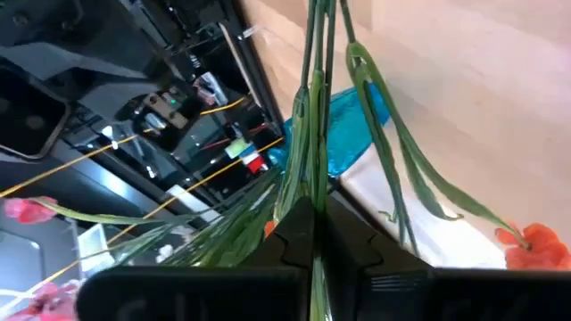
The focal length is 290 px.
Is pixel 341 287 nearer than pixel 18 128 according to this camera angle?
Yes

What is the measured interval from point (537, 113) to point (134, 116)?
255 mm

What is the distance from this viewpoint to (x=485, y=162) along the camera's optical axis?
0.775ft

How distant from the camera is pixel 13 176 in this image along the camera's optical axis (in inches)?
106.79

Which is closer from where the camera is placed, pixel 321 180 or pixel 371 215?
pixel 321 180

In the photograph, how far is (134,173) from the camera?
11.621ft

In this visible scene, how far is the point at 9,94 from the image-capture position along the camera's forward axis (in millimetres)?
161

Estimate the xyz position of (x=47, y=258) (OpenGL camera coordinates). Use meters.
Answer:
(-2.487, -0.985, -2.954)

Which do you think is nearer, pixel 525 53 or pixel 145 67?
pixel 145 67

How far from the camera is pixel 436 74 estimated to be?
0.221 metres

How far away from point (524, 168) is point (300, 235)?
0.215m

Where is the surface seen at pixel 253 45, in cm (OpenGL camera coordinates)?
(-6.7, 23.0, -56.0)

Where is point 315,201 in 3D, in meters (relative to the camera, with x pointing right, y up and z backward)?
(0.009, -0.013, -0.100)

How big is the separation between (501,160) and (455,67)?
0.272ft

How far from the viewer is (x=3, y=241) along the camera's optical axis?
2799 mm

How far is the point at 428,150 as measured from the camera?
293mm

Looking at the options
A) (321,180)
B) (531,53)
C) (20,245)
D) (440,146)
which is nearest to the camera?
(321,180)

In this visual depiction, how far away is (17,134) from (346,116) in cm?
24.8

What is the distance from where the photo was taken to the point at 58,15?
5.48 inches

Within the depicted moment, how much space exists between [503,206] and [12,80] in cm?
36.7

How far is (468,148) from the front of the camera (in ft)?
0.797

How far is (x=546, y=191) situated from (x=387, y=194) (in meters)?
0.266

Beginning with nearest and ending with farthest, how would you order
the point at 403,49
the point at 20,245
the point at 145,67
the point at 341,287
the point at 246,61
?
the point at 341,287 → the point at 145,67 → the point at 403,49 → the point at 246,61 → the point at 20,245
